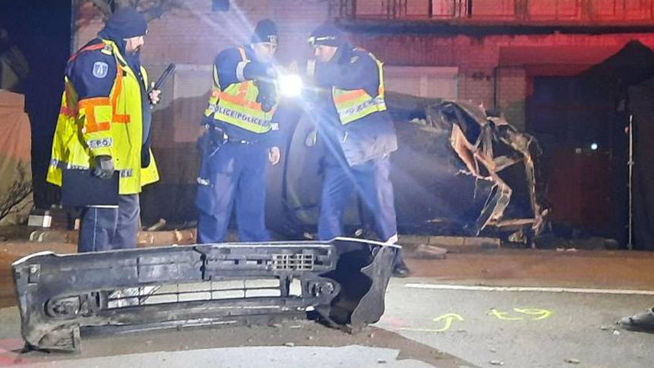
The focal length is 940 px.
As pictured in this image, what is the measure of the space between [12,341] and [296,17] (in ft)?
42.8

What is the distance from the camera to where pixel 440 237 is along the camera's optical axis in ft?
38.9

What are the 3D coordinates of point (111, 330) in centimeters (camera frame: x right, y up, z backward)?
(-115, -78, -534)

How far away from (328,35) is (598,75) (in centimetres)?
782

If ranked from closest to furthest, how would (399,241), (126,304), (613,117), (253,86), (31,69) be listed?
(126,304) → (253,86) → (399,241) → (613,117) → (31,69)

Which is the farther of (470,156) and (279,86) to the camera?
(470,156)

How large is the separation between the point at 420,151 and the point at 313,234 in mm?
1810

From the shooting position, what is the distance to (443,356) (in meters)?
5.23

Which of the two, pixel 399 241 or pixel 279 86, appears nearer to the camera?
pixel 279 86

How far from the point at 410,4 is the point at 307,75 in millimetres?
10225

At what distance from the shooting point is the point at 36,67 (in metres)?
21.5

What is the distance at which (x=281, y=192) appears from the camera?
11182 millimetres

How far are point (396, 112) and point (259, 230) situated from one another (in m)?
4.48

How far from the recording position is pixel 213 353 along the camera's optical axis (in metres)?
5.32

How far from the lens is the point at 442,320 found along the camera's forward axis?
623 centimetres

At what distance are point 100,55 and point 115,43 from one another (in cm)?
22

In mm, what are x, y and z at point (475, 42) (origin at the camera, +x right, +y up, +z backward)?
(2835, 2695, -17559)

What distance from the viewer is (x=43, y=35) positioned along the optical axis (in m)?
21.4

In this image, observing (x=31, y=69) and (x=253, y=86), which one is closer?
(x=253, y=86)

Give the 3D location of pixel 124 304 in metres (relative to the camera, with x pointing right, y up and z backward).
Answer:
(-1.11, -0.66, -5.45)

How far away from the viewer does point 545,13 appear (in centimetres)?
1714

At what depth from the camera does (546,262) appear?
32.6 ft

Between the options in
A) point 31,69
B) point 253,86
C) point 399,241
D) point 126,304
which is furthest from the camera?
point 31,69
